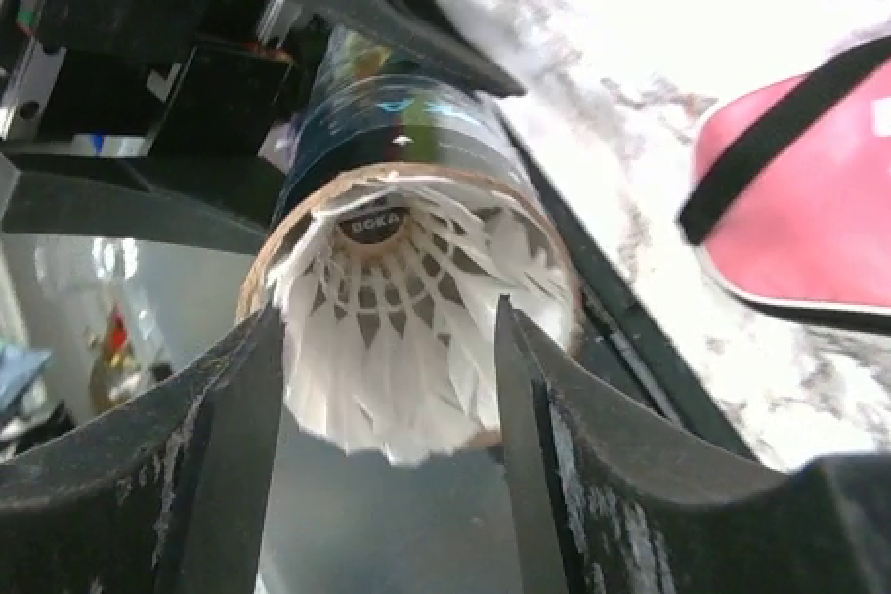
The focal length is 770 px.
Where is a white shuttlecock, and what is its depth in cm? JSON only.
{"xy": [395, 278], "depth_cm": 18.5}
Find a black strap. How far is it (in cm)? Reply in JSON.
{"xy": [841, 73], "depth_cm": 30.9}
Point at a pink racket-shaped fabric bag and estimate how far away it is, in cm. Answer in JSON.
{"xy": [864, 200], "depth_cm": 30.0}
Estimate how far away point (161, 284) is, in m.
0.882
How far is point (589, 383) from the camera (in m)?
0.102
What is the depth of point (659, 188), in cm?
40.3
